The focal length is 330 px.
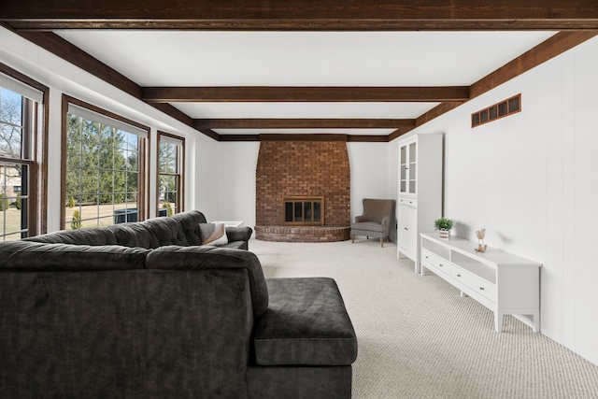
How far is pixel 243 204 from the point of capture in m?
7.92

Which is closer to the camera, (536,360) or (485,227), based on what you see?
(536,360)

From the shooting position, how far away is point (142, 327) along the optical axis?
160 cm

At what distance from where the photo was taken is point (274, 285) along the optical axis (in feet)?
8.00

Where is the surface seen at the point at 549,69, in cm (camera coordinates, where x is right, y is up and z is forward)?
(211, 109, 275)

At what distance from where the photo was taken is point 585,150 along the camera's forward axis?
2.39m

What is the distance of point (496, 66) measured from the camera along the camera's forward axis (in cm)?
345

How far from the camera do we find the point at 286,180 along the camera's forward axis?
7812 mm

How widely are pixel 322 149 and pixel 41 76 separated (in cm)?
567

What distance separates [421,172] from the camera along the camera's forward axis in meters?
4.84

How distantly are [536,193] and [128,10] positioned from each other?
3509 mm

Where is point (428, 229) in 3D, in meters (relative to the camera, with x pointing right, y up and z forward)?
(1.94, -0.45, 4.89)

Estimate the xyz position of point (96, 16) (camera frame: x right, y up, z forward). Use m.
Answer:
(-1.34, 1.21, 2.16)

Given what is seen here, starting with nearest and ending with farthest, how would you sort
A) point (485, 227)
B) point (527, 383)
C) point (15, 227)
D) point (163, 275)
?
1. point (163, 275)
2. point (527, 383)
3. point (15, 227)
4. point (485, 227)

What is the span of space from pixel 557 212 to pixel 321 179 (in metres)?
5.41

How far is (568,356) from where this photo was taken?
93.7 inches

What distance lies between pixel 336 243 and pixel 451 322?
166 inches

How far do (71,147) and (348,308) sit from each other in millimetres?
3381

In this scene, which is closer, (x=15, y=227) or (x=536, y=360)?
(x=536, y=360)

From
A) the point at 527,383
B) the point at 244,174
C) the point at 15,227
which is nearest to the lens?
the point at 527,383

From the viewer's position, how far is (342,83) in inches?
159

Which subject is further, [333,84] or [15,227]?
[333,84]

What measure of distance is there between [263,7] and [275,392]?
2.27 metres
